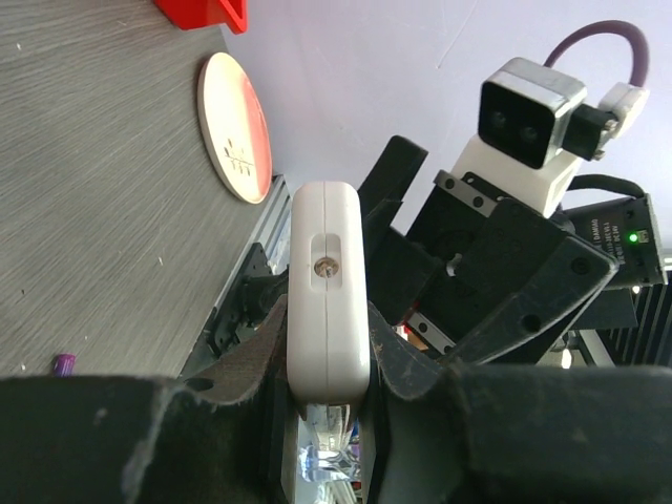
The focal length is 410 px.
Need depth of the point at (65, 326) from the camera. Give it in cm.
28.2

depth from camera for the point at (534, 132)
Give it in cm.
19.7

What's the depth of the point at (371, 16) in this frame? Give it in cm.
60.8

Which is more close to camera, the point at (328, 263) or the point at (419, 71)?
point at (328, 263)

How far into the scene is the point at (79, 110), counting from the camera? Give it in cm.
31.7

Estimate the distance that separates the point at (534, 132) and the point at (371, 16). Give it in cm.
50.8

